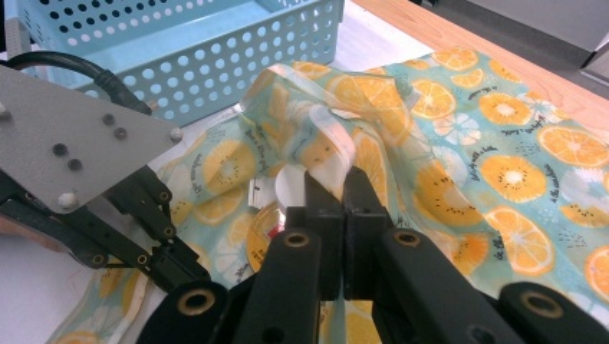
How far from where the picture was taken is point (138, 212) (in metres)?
0.183

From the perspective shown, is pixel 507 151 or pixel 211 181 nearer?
pixel 211 181

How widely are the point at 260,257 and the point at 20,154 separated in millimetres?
131

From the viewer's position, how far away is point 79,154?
0.130 m

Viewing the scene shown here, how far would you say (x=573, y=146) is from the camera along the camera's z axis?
0.265 m

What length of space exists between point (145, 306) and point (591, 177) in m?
0.349

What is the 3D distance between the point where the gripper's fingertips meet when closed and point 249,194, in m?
0.140

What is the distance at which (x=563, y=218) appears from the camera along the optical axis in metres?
0.231

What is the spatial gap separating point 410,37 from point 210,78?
253mm

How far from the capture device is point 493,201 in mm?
242

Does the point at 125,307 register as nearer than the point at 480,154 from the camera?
Yes

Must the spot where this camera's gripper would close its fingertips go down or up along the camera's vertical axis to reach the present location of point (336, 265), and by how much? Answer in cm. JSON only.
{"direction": "down", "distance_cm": 1.8}

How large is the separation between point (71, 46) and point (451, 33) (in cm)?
48.4

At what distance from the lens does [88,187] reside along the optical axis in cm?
13.4

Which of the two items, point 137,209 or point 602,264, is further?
point 602,264

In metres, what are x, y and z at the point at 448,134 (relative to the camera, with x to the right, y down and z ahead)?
(0.133, -0.035, 0.285)

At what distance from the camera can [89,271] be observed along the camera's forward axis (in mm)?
226

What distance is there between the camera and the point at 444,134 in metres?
0.285

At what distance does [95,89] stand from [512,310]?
0.279m

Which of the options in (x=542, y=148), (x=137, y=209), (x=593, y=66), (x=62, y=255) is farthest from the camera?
(x=593, y=66)

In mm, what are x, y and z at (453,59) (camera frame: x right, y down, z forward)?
(162, -122, 337)

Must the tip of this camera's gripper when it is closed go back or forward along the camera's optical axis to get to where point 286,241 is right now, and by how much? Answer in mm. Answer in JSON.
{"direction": "back", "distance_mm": 42}

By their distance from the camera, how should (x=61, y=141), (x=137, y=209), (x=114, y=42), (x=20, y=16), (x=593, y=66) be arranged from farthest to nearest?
(x=593, y=66)
(x=114, y=42)
(x=20, y=16)
(x=137, y=209)
(x=61, y=141)

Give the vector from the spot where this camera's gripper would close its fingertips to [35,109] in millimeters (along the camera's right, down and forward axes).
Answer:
(-113, -31, 8)

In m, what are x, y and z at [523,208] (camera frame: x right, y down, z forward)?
(0.168, 0.028, 0.236)

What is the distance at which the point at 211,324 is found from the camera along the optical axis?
0.051m

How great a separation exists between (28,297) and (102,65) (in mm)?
272
